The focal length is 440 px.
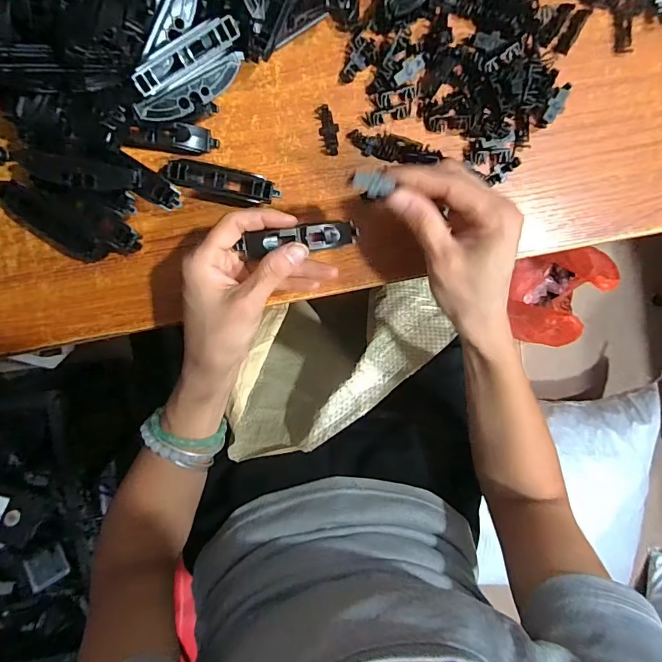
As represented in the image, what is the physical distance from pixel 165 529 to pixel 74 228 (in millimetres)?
237

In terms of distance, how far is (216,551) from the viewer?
39.9cm

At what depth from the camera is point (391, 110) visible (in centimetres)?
32.9

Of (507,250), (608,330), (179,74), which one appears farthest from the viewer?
(608,330)

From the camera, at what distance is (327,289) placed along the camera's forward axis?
0.345 meters

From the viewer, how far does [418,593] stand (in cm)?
26.4

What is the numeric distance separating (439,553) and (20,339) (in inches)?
14.86

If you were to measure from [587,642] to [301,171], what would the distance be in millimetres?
358

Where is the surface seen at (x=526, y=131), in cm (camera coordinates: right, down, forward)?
(15.2, -15.5, 34.0)

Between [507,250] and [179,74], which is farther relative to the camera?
[179,74]

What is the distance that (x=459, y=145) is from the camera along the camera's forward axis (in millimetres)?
338

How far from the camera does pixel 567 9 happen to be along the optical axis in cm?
32.8

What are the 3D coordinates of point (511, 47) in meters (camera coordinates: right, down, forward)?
(0.131, -0.205, 0.318)

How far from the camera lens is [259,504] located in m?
0.397

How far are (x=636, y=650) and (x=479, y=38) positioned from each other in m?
0.410

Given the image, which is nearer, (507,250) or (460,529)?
(507,250)

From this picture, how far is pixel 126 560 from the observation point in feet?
1.073

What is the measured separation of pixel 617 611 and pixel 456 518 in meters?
0.159

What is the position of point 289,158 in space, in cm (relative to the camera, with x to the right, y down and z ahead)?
(-3.2, -13.1, 33.2)

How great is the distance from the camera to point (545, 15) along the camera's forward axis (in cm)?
32.5

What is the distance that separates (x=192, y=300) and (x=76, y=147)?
0.137 m

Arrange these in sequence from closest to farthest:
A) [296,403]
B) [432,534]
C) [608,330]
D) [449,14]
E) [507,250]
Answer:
[507,250], [449,14], [432,534], [296,403], [608,330]

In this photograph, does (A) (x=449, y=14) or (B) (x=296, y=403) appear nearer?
(A) (x=449, y=14)
